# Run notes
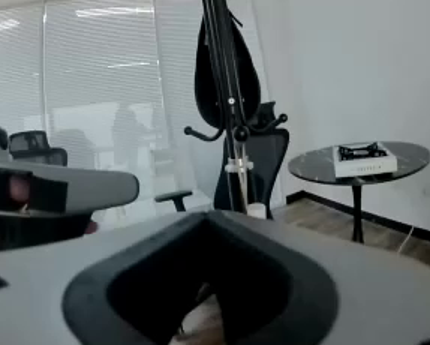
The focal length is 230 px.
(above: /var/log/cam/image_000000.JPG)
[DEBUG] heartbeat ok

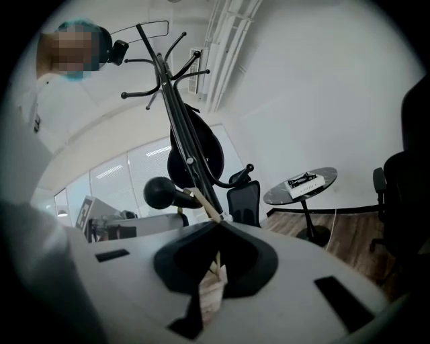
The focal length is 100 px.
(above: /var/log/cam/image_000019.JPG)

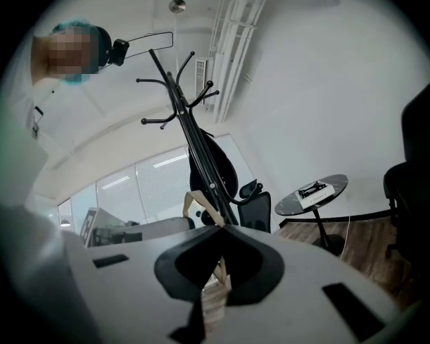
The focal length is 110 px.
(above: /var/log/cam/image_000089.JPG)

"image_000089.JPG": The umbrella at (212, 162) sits 27 cm from the camera.
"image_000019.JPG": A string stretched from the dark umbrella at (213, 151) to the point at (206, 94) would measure 261 cm.
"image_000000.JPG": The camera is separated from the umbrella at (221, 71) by 39 cm.
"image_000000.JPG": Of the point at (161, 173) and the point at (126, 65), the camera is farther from the point at (161, 173).
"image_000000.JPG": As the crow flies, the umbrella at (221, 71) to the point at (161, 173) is 176 cm.
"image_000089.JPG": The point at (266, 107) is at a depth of 150 cm.
